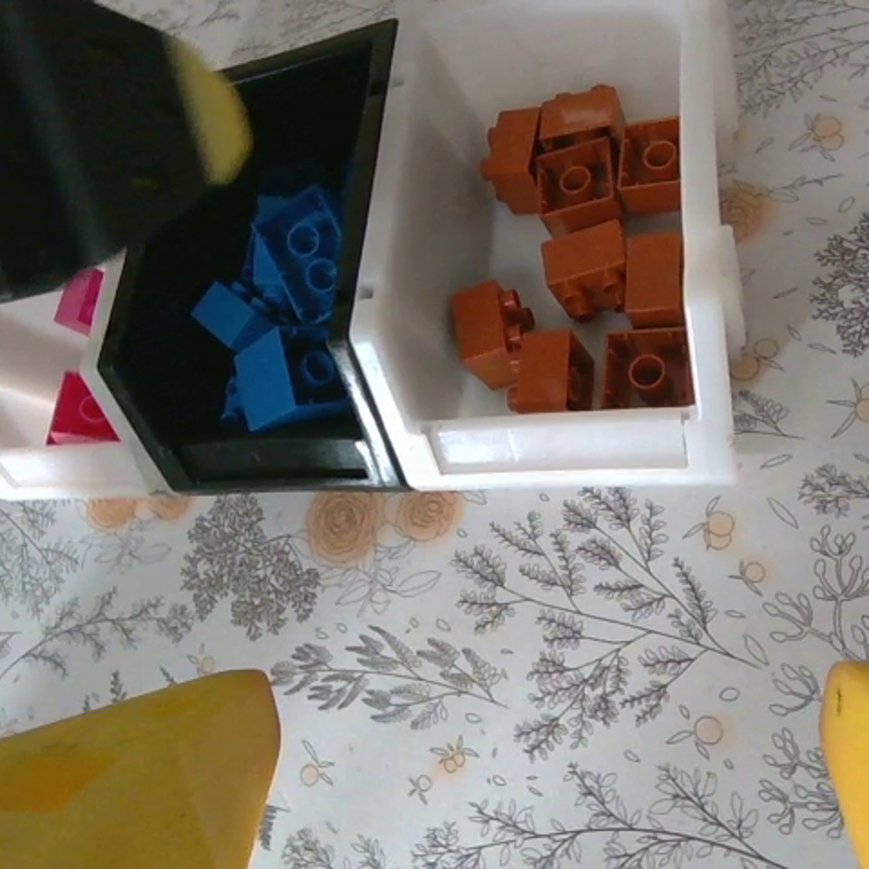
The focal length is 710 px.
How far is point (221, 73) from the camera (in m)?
0.306
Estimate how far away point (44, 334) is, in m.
0.367
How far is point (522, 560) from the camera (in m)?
0.276
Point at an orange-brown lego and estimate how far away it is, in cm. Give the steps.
Position in the image: (489, 315)
Edges: (487, 281), (504, 387)
Size in the image = √((504 − 487)² + (387 − 281)²) = 107 px
Actual size ≈ 4.2 cm
Depth = focal length × actual size / size in the image = 710 × 4.2 / 107 = 27.9 cm
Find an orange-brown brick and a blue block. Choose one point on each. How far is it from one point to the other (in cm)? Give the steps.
Orange-brown brick: at (582, 261), depth ≈ 26.5 cm
Blue block: at (288, 379), depth ≈ 26.4 cm
Difference across the image ≈ 11.8 cm
Depth difference = 26.5 − 26.4 = 0.1 cm
Straight-line distance = √(difference across the image² + depth difference²) = √(11.8² + 0.1²) = 11.8 cm
